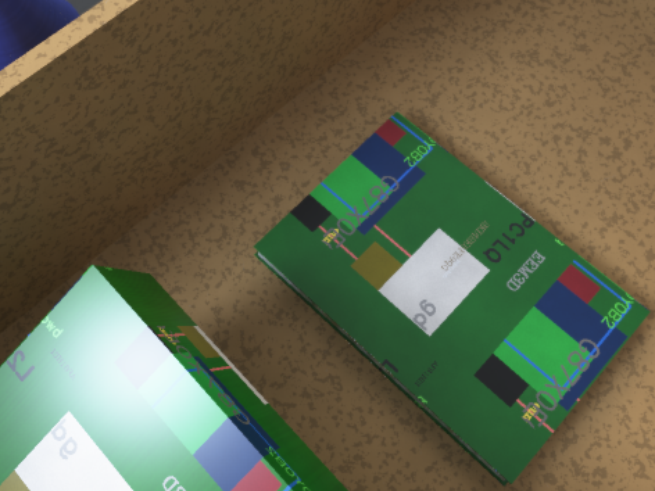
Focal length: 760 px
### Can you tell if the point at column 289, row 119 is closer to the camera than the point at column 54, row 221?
Nope

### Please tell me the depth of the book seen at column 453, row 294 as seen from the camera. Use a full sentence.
The camera is separated from the book seen at column 453, row 294 by 16.5 inches.

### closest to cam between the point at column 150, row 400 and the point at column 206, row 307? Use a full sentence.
For the point at column 150, row 400 versus the point at column 206, row 307, closer to the camera is the point at column 150, row 400.

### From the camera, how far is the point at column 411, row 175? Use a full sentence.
The camera sees the point at column 411, row 175 at a depth of 17.5 inches.

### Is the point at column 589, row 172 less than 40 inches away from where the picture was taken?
Yep

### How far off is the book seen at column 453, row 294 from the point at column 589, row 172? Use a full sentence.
The book seen at column 453, row 294 lies at a distance from the point at column 589, row 172 of about 4.9 inches.

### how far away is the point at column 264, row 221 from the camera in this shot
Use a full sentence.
The point at column 264, row 221 is at a depth of 17.5 inches.

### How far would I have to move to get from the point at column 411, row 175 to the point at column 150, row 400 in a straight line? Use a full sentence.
The point at column 411, row 175 and the point at column 150, row 400 are 8.6 inches apart.

